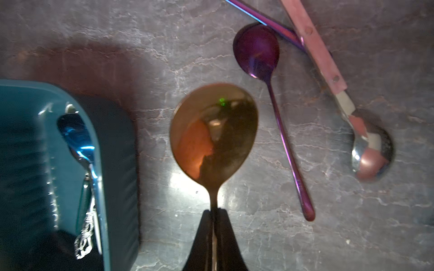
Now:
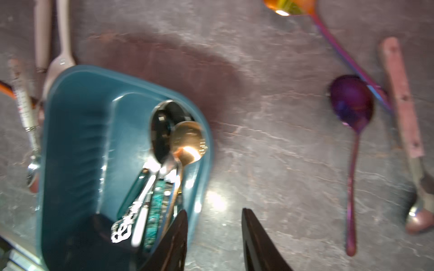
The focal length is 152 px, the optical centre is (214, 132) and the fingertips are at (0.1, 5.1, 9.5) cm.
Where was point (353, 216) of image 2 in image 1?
[301, 176]
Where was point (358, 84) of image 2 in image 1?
[261, 30]
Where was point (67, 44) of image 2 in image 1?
out of view
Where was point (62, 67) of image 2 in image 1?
out of view
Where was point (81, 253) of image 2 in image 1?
out of view
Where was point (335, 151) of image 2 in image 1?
[261, 110]
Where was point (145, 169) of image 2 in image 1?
[87, 176]
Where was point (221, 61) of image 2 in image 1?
[126, 47]
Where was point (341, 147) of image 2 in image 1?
[266, 103]
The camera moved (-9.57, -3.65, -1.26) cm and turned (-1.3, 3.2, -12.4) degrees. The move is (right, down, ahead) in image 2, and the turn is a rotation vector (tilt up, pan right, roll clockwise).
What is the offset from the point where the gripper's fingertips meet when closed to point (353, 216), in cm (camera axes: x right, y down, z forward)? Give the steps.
In image 1: (301, 176)
Lens distortion: small
With the camera's turn undone = (301, 176) rotated by (1.3, -3.2, 12.4) degrees = (279, 187)
Parallax in x = 279 − 353 = -74 px
Pixels from centre = 279 − 214 = 65 px
Depth = (focal length × move right − pixels from centre × move ahead) / parallax = (152 × (-9.57) − 65 × (-1.26)) / (-74) = (-1454.64 − (-81.9)) / (-74) = -1372.74 / (-74) = 18.6 cm
Right of the camera ≈ 17.0 cm
Down from the camera ≈ 9.7 cm
From the fingertips = (right, down, depth) − fingertips = (17.0, 9.7, 18.6) − (0.1, 5.1, 9.5) = (16.9, 4.6, 9.1) cm
Between the fingers? no
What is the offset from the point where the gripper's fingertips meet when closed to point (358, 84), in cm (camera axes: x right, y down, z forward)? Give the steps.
In image 1: (261, 30)
Lens distortion: small
With the camera's turn undone = (261, 30) rotated by (1.3, -3.2, 12.4) degrees = (273, 39)
Parallax in x = 273 − 358 = -85 px
Pixels from centre = 273 − 214 = 59 px
Depth = (focal length × move right − pixels from centre × move ahead) / parallax = (152 × (-9.57) − 59 × (-1.26)) / (-85) = (-1454.64 − (-74.34)) / (-85) = -1380.3 / (-85) = 16.2 cm
Right of the camera ≈ 15.4 cm
Down from the camera ≈ -4.8 cm
From the fingertips = (right, down, depth) − fingertips = (15.4, -4.8, 16.2) − (0.1, 5.1, 9.5) = (15.3, -9.9, 6.7) cm
Between the fingers? no
